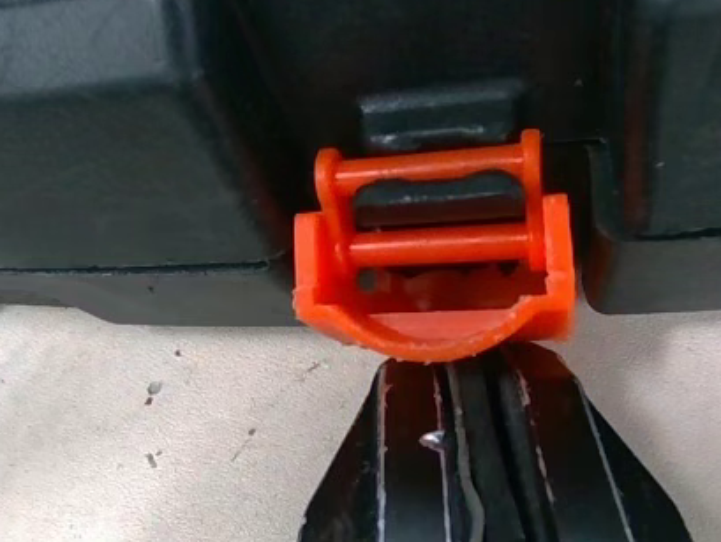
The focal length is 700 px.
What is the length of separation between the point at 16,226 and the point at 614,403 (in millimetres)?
77

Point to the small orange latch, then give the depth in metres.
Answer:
(431, 258), 0.072 metres

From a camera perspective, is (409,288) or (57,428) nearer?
(409,288)

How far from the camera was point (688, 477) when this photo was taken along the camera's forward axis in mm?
85

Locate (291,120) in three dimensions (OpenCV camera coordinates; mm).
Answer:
(-7, -15, 72)

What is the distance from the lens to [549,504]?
2.41 inches

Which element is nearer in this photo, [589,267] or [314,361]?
[589,267]

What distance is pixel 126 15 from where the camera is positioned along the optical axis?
0.059m

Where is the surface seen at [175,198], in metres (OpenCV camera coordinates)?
(-0.019, -0.007, 0.073)

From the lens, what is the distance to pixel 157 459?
4.34 inches

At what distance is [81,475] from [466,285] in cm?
7.4

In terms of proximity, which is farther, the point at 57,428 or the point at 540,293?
the point at 57,428

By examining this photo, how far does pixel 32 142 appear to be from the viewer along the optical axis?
0.066m

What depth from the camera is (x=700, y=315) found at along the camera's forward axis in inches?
3.66

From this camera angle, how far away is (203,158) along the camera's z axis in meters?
0.067

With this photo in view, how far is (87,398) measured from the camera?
0.391 ft

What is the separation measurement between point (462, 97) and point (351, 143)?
0.52 inches

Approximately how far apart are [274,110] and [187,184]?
0.011 meters
